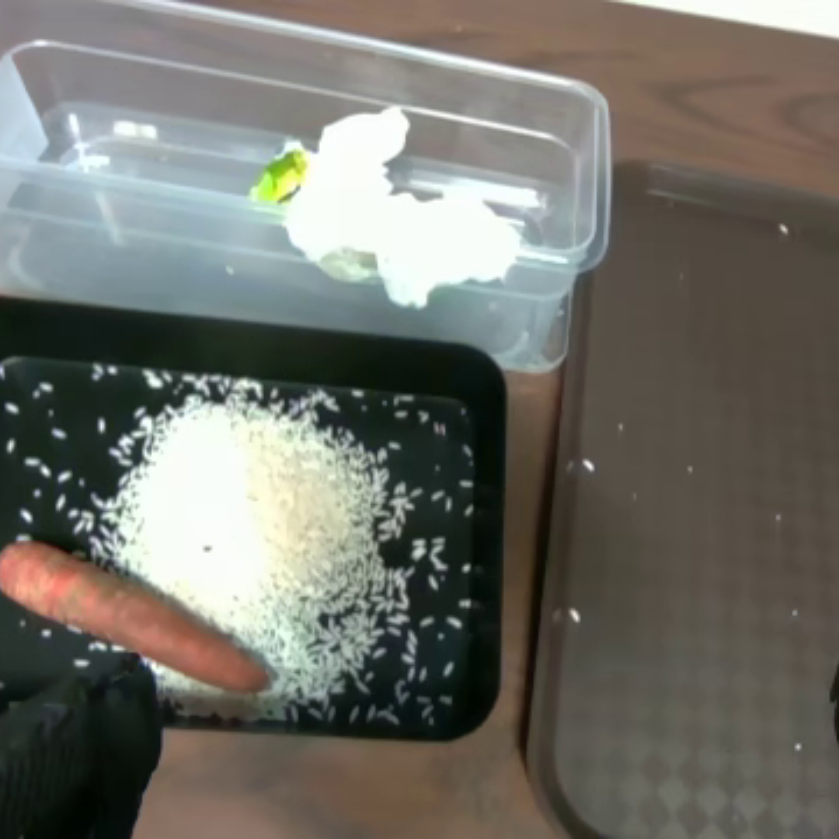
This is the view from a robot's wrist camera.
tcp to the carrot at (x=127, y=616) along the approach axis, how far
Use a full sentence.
In the gripper's forward direction, the gap from the tips to the carrot at (x=127, y=616) measures 17.5 cm.
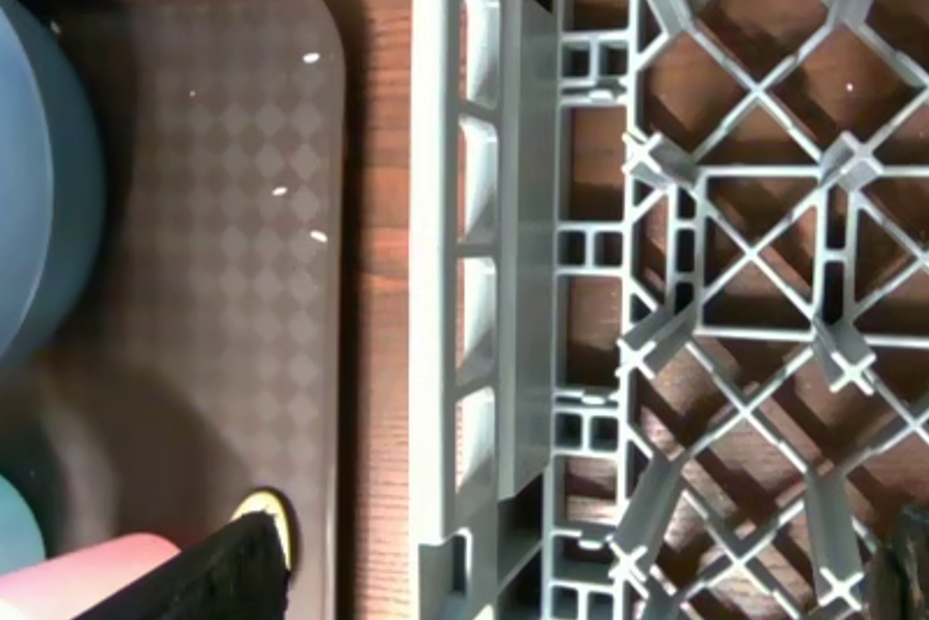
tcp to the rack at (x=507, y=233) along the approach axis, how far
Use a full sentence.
In the gripper's forward direction, the gap from the tips to the rack at (x=507, y=233) measures 15.0 cm.
